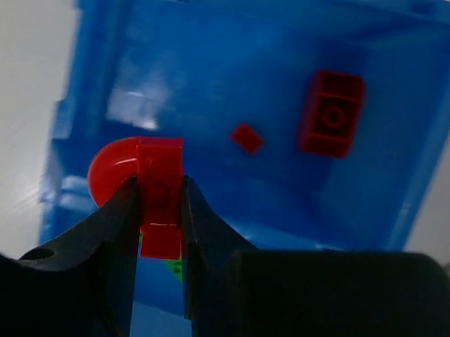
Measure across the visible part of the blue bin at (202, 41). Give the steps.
Actual span ≈ 23.8 cm
Edges: (67, 82), (440, 152)
Apparent span = √((440 − 67)² + (152 − 82)²) = 380 px
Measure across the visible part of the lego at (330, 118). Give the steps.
Actual span ≈ 6.2 cm
Edges: (323, 155), (339, 74)
Apparent span = √((339 − 323)² + (155 − 74)²) = 83 px
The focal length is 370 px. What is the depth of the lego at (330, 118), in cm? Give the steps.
Distance = focal length × actual span ÷ apparent span = 370 × 6.2 ÷ 83 = 27.6 cm
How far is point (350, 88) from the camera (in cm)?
27.0
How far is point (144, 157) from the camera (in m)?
0.14
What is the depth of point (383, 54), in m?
0.28
